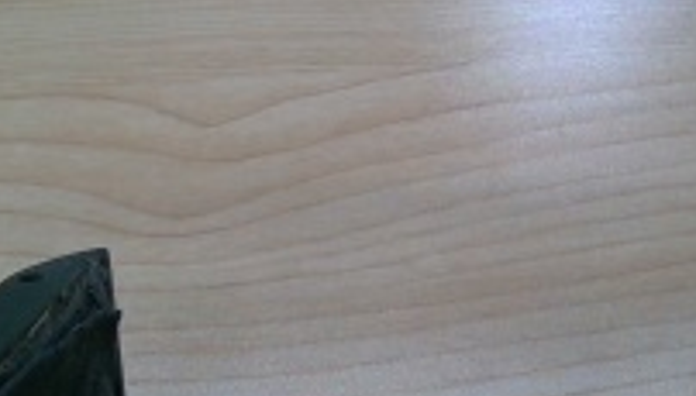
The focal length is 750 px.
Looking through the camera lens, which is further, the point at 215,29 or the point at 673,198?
the point at 215,29

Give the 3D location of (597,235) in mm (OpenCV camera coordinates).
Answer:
(47, 7, 140)

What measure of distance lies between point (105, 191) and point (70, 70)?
0.134 ft

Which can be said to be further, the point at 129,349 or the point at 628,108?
the point at 628,108

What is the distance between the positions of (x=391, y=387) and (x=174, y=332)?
40 millimetres

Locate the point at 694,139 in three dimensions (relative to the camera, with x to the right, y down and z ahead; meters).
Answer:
(0.071, -0.012, 0.154)

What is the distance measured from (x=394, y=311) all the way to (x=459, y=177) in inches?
1.35

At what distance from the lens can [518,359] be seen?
123mm

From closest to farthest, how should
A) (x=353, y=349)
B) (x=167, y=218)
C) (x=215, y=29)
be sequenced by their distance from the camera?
(x=353, y=349), (x=167, y=218), (x=215, y=29)

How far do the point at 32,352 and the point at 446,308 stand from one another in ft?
0.25

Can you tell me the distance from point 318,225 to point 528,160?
4.5 centimetres

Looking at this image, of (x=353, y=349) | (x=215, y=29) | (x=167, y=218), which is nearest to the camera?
(x=353, y=349)

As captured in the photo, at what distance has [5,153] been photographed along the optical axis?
0.532ft

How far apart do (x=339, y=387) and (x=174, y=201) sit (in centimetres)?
5.4

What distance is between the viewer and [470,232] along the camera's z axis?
5.57 inches

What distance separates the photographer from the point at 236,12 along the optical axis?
19.0cm

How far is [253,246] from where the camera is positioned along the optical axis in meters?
0.14

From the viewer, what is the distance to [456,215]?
14.5 cm

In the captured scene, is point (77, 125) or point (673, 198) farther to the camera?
point (77, 125)

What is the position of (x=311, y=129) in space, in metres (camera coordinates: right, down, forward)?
(-0.008, -0.014, 0.162)

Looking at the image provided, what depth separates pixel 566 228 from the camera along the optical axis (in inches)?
5.56

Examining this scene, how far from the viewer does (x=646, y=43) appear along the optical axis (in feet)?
0.57

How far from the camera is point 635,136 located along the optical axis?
15.6cm
